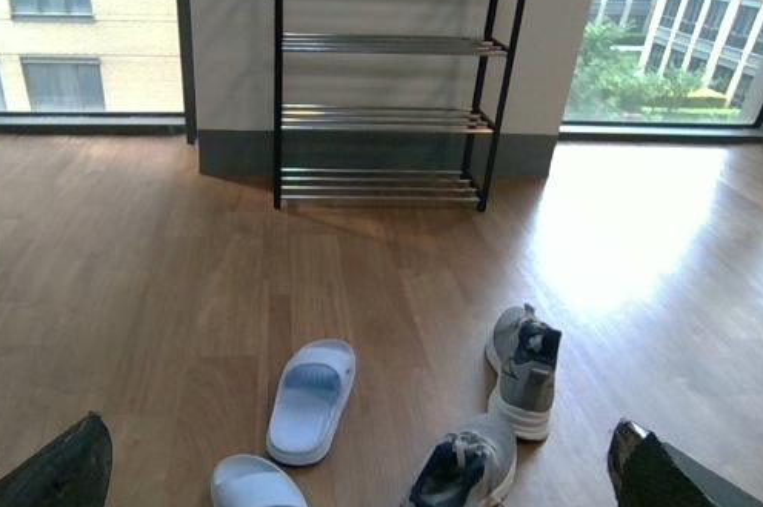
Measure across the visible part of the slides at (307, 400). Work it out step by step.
Real span: about 9.3 cm
Edge pixels: (277, 389), (342, 413)
Span in the image = sqrt((342 - 277)^2 + (413 - 389)^2) = 69 px
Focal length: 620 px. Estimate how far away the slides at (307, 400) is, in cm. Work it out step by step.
Distance from the camera = focal length * real span / span in the image = 620 * 9.3 / 69 = 83.6 cm
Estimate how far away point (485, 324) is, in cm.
100.9
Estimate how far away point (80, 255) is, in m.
1.218
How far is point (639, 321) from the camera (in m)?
1.022
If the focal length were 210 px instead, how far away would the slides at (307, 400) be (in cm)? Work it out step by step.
Distance from the camera = focal length * real span / span in the image = 210 * 9.3 / 69 = 28.3 cm
